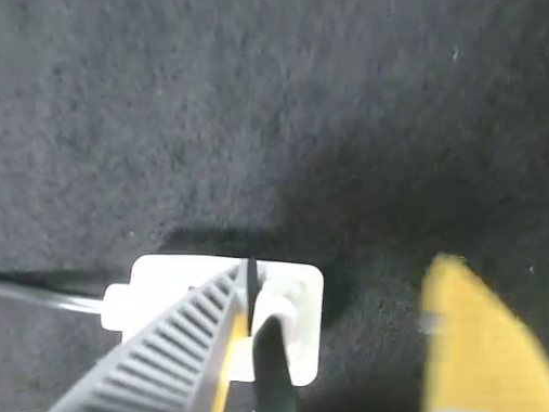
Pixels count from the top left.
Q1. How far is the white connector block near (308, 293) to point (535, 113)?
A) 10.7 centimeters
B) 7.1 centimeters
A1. B)

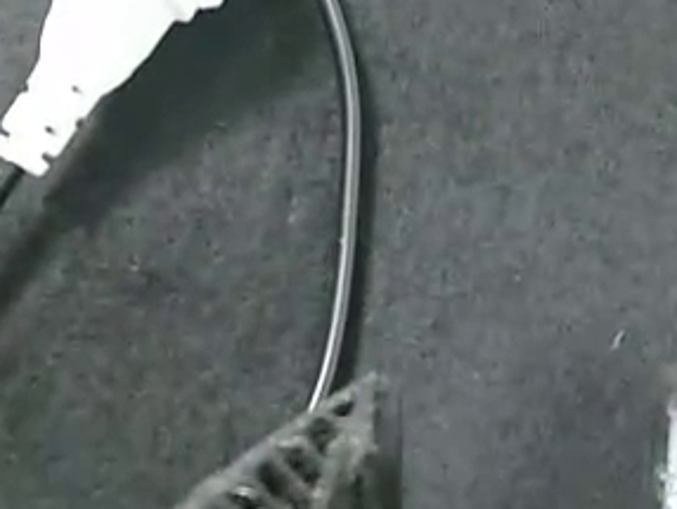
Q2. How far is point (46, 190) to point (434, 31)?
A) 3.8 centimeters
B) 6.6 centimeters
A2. B)

